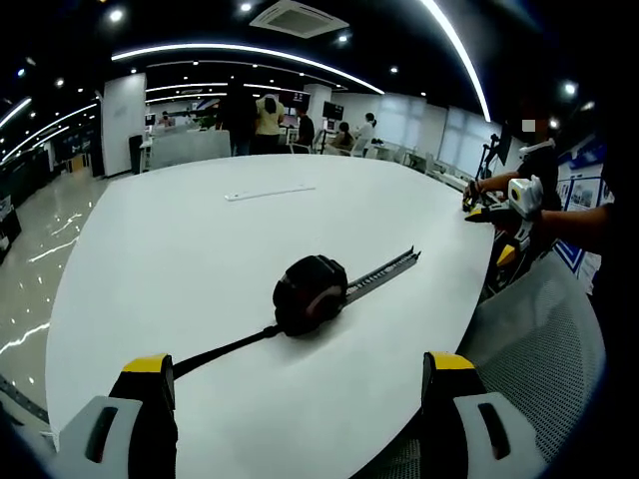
- I'm trying to figure out if the tape measure at pixel [312, 293] or the spot at [209, 125] is closer to the camera. Which?
A) the tape measure at pixel [312, 293]
B) the spot at [209, 125]
- A
- How distant is the spot at [209, 125] from the tape measure at pixel [312, 293]?
A) 6878 mm
B) 3959 mm
- B
- The spot at [365, 96]: more than 10000 mm from the lens or not?
A) Yes
B) No
- B
- Let me know the depth of the spot at [264, 308].
A) 569 mm
B) 263 mm
- B
- Is the spot at [192, 315] in front of the spot at [175, 200], as seen from the camera?
A) Yes
B) No
- A
- Need depth of the spot at [136, 241] from the camera.
A) 523 mm
B) 329 mm
- B
- Find the depth of the spot at [169, 102].
A) 10971 mm
B) 6853 mm
C) 17563 mm
D) 4280 mm
- D
